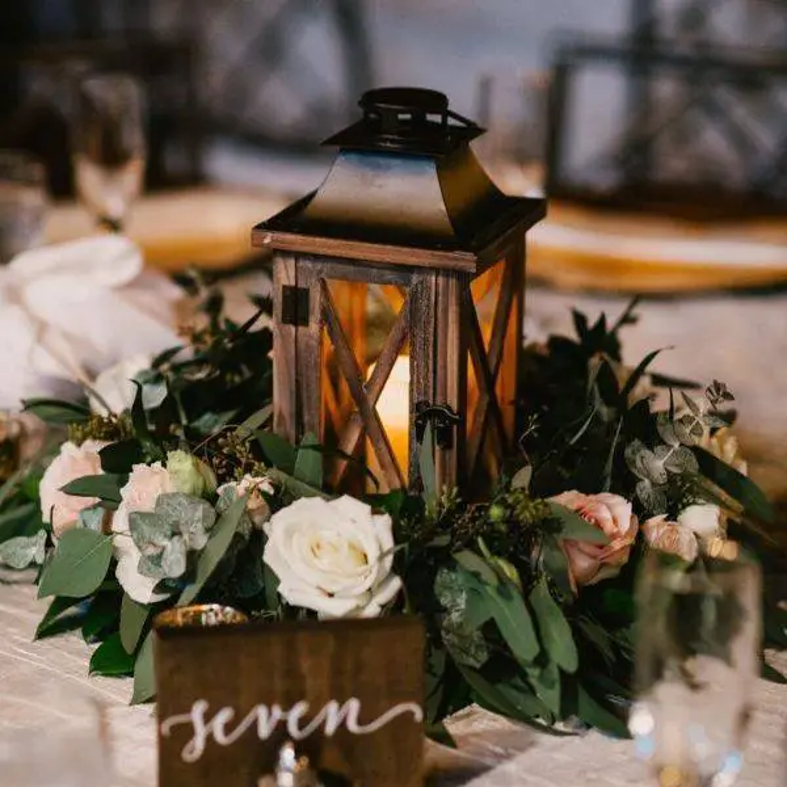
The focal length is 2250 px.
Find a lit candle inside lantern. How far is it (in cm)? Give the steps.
Position in the image: (395, 416)
Opposite edges: (378, 479), (400, 356)
Span in the image = sqrt((400 - 378)**2 + (479 - 356)**2) = 125 px
Actual span ~ 8.4 cm
Depth = focal length * actual span / span in the image = 2250 * 8.4 / 125 = 151.2 cm
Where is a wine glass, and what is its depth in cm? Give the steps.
Position in the image: (697, 665)
Opposite edges: (686, 786), (705, 555)
Span in the image = sqrt((705 - 686)**2 + (786 - 555)**2) = 232 px
Actual span ~ 12.8 cm
Depth = focal length * actual span / span in the image = 2250 * 12.8 / 232 = 124.1 cm
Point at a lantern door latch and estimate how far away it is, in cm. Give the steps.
Position in the image: (437, 423)
Opposite edges: (416, 404), (453, 438)
Span in the image = sqrt((453 - 416)**2 + (438 - 404)**2) = 50 px
Actual span ~ 3.3 cm
Depth = focal length * actual span / span in the image = 2250 * 3.3 / 50 = 148.5 cm
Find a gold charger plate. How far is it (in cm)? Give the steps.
Position in the image: (180, 227)
Opposite edges: (46, 230), (285, 203)
Span in the image = sqrt((285 - 46)**2 + (230 - 203)**2) = 241 px
Actual span ~ 27.6 cm
Depth = focal length * actual span / span in the image = 2250 * 27.6 / 241 = 257.7 cm
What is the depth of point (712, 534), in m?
1.477
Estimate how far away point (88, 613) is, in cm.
150.0
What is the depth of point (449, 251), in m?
1.429
